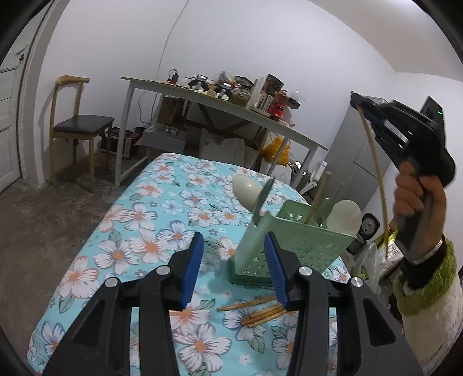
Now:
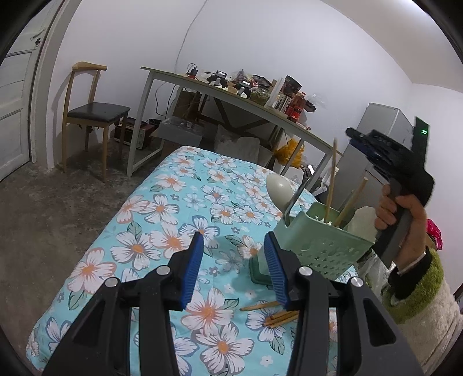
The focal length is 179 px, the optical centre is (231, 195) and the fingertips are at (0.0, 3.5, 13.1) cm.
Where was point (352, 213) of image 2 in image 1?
[330, 208]
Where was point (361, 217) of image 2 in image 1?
[338, 212]
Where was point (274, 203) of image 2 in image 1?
[242, 204]
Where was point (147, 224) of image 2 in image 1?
[126, 231]
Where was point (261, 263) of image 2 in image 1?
[237, 264]
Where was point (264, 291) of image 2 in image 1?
[241, 291]
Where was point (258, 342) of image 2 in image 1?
[236, 341]
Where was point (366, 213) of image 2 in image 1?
[344, 207]
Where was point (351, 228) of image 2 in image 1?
[327, 224]
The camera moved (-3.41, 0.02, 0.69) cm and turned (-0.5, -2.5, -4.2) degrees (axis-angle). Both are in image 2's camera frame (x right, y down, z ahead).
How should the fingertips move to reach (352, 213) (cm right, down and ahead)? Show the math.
Same point in image 1: (330, 208)
Lens distortion: too large to triangulate
Depth ≈ 25.8 cm
Right of the camera ≈ 21.2 cm
Down from the camera ≈ 3.2 cm
From the fingertips = (right, down, depth) - fingertips = (21.2, 3.2, 25.8) - (0.0, 3.5, 13.1) = (21.2, -0.3, 12.7) cm
Between the fingers? no
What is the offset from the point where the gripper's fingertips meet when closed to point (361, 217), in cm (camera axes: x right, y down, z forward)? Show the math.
Same point in image 1: (338, 212)
Lens distortion: too large to triangulate
Depth ≈ 25.1 cm
Right of the camera ≈ 22.8 cm
Down from the camera ≈ 4.0 cm
From the fingertips = (right, down, depth) - fingertips = (22.8, 4.0, 25.1) - (0.0, 3.5, 13.1) = (22.8, 0.5, 12.0) cm
Between the fingers? no
